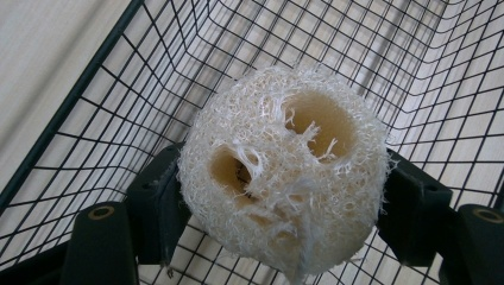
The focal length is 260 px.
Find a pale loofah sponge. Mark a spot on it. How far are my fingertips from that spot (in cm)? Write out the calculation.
Where the fingertips would meet: pixel (274, 159), depth ≈ 11.4 cm
Pale loofah sponge: pixel (284, 162), depth ≈ 6.8 cm
Ahead = object depth − fingertip depth = 6.8 − 11.4 = -4.6 cm
Right of the fingertips ≈ -0.1 cm
Down from the fingertips ≈ -0.2 cm
Distance = √(ahead² + right² + down²) = √((-4.6)² + (-0.1)² + (-0.2)²) = 4.6 cm
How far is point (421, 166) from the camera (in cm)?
17.7
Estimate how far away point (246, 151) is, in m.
0.069
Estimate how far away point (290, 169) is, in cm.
6.7
